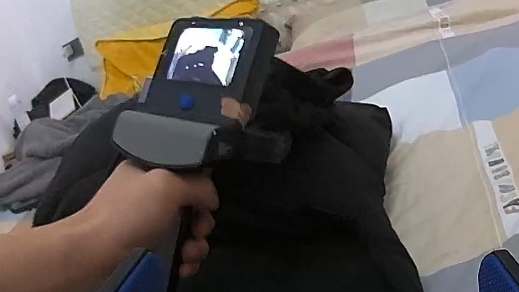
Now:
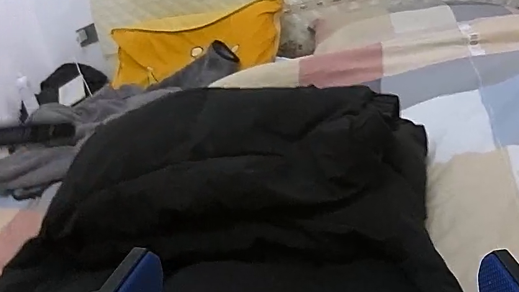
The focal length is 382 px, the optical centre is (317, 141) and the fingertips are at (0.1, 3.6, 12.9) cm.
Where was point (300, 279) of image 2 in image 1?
[266, 259]
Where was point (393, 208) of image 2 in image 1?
[350, 185]
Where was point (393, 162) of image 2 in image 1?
[350, 143]
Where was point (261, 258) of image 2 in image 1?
[233, 243]
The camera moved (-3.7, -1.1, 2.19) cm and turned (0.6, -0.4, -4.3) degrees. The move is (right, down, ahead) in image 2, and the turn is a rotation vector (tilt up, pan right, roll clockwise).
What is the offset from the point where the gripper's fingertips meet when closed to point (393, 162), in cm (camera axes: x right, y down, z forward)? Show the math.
Same point in image 1: (350, 143)
Lens distortion: small
With the camera's turn undone = (350, 143) rotated by (-0.6, 0.4, 4.3) degrees = (352, 150)
Parallax in x = 352 - 393 = -41 px
Pixels from centre = 352 - 317 = 35 px
Depth = (focal length * move right - pixels from centre * move ahead) / parallax = (382 * (-3.7) - 35 * 2.19) / (-41) = (-1413.4 - 76.65) / (-41) = -1490.05 / (-41) = 36.3 cm
Right of the camera ~ 7.4 cm
Down from the camera ~ 2.0 cm
Offset = (right, down, depth) - fingertips = (7.4, 2.0, 36.3) - (0.1, 3.6, 12.9) = (7.3, -1.6, 23.4) cm
Would the fingertips close on that exact spot? no
